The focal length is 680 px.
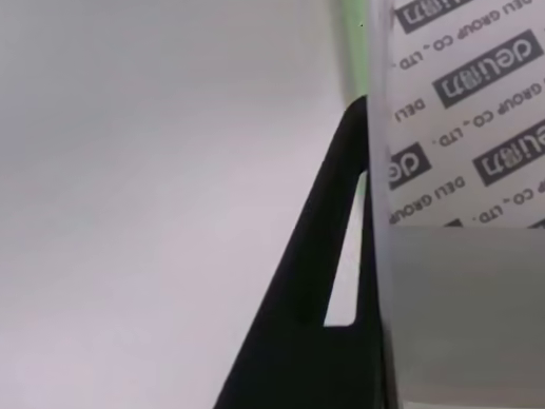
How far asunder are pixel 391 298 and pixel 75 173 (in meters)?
0.27

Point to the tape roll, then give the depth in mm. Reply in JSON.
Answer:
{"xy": [520, 104], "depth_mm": 76}

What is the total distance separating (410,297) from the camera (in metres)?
0.09

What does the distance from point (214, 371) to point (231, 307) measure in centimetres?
3.1

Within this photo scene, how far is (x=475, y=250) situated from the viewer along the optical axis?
8.1cm

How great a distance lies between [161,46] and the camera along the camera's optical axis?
1.031 ft

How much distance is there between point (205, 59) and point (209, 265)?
92 mm

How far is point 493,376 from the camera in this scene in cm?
8.8

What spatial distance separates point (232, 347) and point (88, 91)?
0.13 metres

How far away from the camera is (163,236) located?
32.6 cm

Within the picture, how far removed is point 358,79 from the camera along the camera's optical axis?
297 millimetres

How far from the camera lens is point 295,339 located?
0.08 metres

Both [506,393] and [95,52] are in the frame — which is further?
[95,52]

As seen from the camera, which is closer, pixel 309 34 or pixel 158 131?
pixel 309 34

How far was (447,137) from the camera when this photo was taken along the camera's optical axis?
0.08 metres

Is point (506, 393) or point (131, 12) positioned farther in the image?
point (131, 12)

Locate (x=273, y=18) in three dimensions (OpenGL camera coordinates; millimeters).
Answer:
(1, 82, -302)

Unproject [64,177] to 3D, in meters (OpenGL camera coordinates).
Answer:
(-0.090, 0.013, -0.332)
